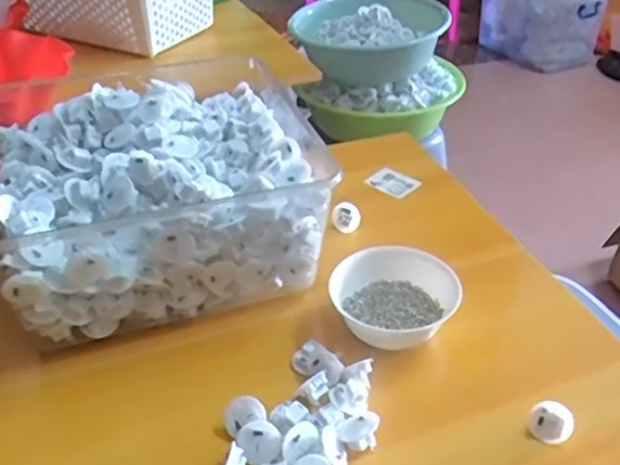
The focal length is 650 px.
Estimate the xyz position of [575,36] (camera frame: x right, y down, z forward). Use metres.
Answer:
(0.821, -0.608, 1.956)

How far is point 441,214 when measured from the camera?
29.63 inches

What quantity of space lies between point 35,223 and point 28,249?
0.97 inches

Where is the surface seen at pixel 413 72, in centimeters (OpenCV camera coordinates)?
(19.2, -29.7, 119.3)

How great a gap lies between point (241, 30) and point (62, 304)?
0.680 meters

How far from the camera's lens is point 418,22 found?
3.877ft

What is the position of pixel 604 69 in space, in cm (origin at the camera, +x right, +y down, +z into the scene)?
(90.9, -50.3, 194.3)

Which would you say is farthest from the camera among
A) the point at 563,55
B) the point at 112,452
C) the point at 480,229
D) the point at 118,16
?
the point at 563,55

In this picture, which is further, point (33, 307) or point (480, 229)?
point (480, 229)

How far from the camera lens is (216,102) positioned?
0.730 meters

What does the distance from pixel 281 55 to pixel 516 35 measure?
1.263 meters

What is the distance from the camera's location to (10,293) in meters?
0.522

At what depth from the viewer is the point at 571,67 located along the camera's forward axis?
202.2 centimetres

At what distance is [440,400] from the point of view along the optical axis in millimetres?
547

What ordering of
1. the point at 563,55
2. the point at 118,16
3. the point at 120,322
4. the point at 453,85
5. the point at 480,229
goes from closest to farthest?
the point at 120,322, the point at 480,229, the point at 118,16, the point at 453,85, the point at 563,55

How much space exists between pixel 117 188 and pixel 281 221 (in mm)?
148

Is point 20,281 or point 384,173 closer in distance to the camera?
point 20,281

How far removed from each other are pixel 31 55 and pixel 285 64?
343 mm

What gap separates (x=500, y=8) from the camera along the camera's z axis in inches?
79.82

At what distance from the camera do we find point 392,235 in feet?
2.440

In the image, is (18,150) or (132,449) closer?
(132,449)

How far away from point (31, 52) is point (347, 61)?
501mm

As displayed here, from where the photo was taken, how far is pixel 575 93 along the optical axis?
197.2 centimetres
